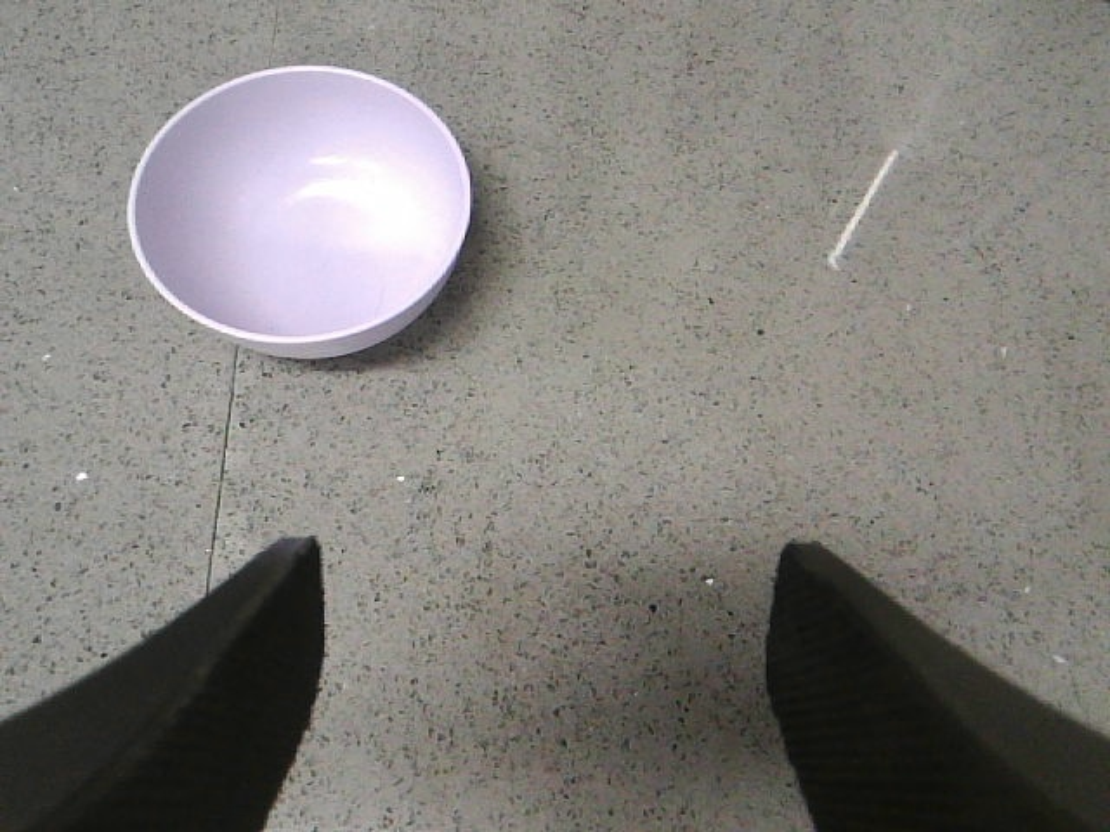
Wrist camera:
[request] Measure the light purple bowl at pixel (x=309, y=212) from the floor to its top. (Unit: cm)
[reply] 5.8 centimetres
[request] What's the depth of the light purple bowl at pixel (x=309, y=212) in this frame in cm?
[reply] 39.7 centimetres
